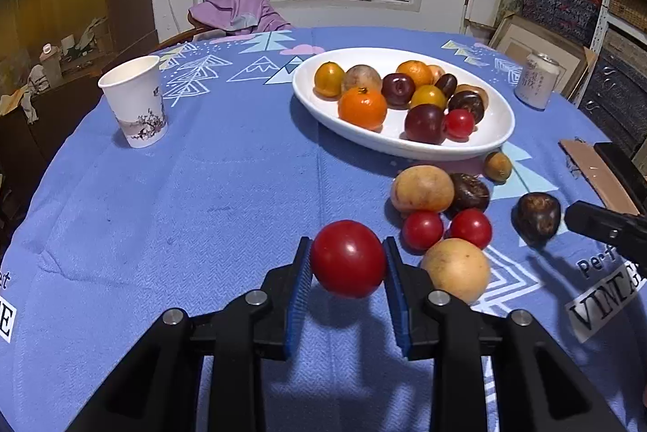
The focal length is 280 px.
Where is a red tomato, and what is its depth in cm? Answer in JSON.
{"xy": [349, 262], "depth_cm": 10.2}
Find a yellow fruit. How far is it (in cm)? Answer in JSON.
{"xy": [422, 189], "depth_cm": 17.1}
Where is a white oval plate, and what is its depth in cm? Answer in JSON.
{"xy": [396, 147], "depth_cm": 21.4}
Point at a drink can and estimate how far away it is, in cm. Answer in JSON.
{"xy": [538, 83], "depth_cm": 35.5}
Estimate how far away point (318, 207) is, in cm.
20.4
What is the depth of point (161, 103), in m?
0.24
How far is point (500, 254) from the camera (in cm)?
18.1
